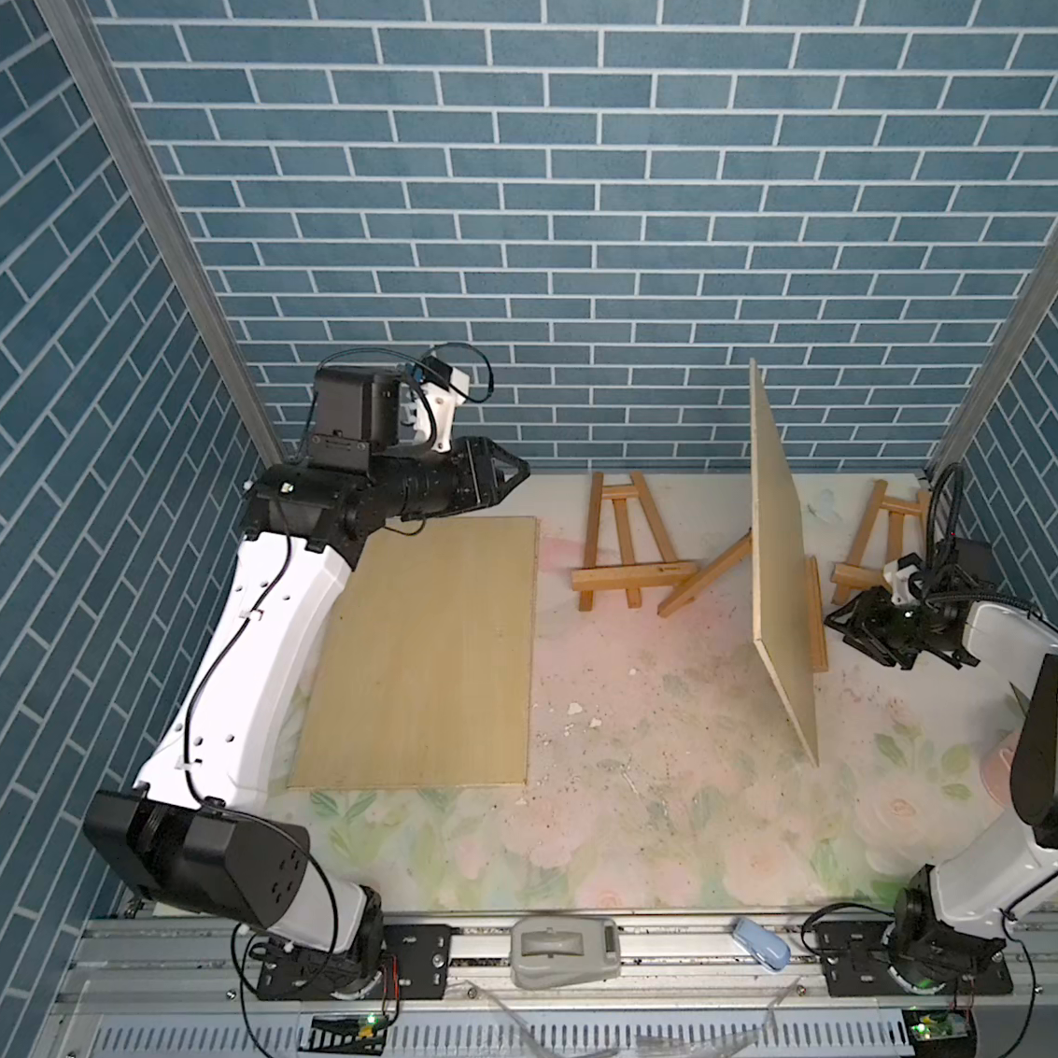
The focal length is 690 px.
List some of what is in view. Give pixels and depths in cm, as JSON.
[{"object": "aluminium front rail", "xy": [156, 999], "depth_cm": 74.5}, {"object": "grey remote on rail", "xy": [548, 953], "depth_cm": 71.9}, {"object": "blue white object on rail", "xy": [771, 949], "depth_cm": 74.4}]
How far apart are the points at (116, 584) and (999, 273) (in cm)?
123.9
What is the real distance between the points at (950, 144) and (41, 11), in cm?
102.5
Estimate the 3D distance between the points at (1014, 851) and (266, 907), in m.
0.554
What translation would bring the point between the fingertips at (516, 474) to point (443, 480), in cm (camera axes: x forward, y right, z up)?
-10.2, -5.6, -1.4
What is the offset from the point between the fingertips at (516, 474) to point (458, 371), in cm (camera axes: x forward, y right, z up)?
-5.6, -5.0, 9.5
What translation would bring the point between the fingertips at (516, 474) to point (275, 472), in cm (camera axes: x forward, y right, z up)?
-21.6, -15.4, -1.7
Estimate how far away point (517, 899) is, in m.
0.797
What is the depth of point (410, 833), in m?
0.847
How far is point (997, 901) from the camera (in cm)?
58.6
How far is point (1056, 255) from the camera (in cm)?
93.5
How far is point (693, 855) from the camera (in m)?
0.828
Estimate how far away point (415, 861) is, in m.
0.828
